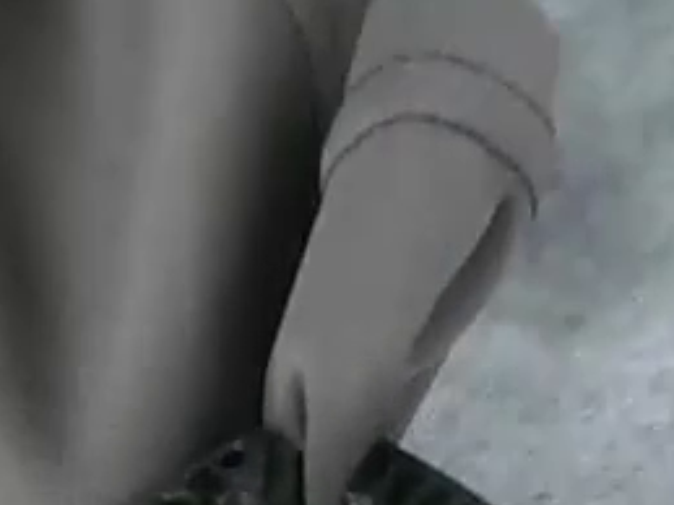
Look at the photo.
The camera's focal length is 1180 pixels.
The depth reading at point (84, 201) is 0.171 meters.
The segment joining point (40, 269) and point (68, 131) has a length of 0.021 meters.
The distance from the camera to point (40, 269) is 0.175 meters.
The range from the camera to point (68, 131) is 0.170 meters.
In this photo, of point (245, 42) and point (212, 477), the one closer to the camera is point (212, 477).
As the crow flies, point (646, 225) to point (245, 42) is 0.069 meters.
